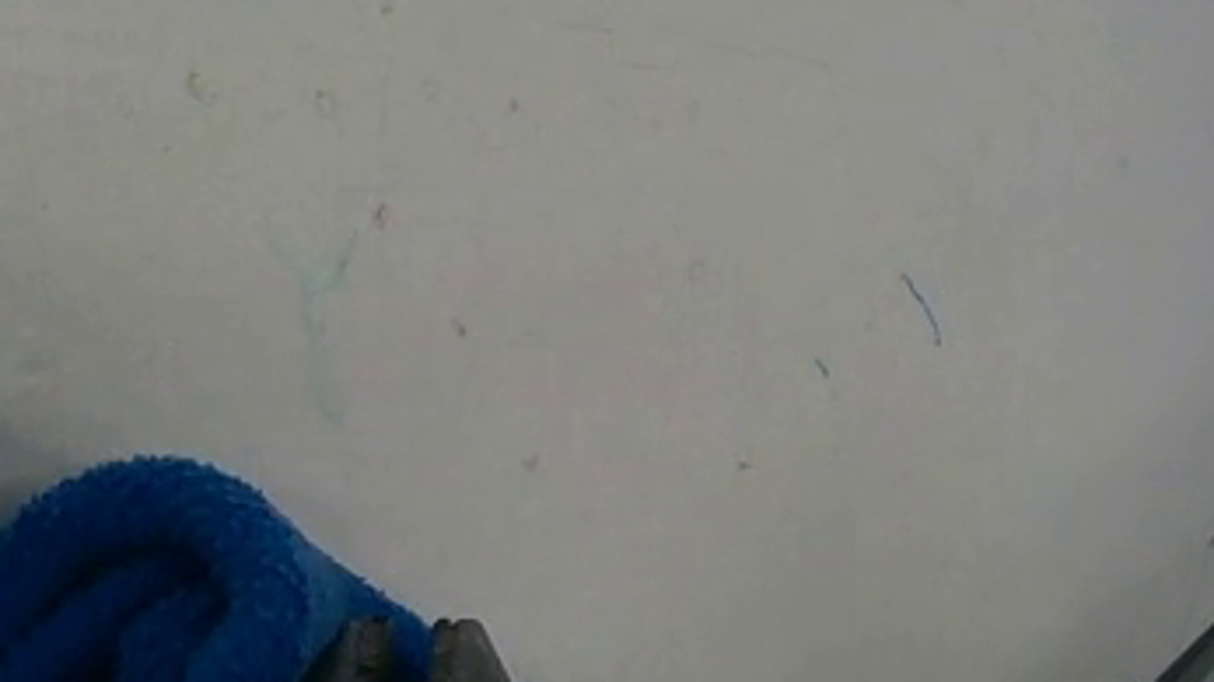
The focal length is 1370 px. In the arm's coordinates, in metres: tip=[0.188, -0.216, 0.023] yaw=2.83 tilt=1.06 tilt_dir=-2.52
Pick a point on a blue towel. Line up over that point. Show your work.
Blue towel: at (152, 613)
Spot straight below the gripper: (412, 642)
Error right in the picture: about -0.032 m
Error up in the picture: about 0.009 m
Picture right, in the arm's axes = (cos(yaw), sin(yaw)) = (cos(2.83), sin(2.83)) = (-0.952, 0.307)
Picture up, in the arm's axes = (-sin(yaw), cos(yaw)) = (-0.307, -0.952)
Move = error right * picture right + error up * picture up = -0.032 * (-0.952, 0.307) + 0.009 * (-0.307, -0.952) = (0.028, -0.018) m
Goal = tip + move = (0.188, -0.216) + (0.028, -0.018) = (0.216, -0.234) m
Length of the move = sqrt(0.028^2 + (-0.018)^2) = 0.033 m
Lined up already (within 0.02 m)? 0.033 >= 0.02, so no
